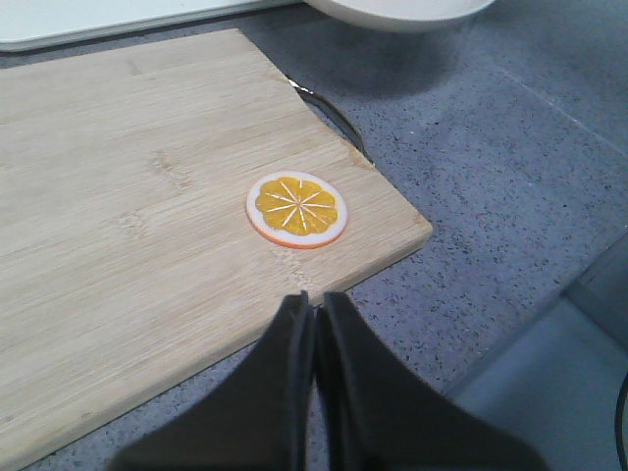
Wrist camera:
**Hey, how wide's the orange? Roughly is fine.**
2 inches

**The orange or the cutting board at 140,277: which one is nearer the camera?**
the cutting board

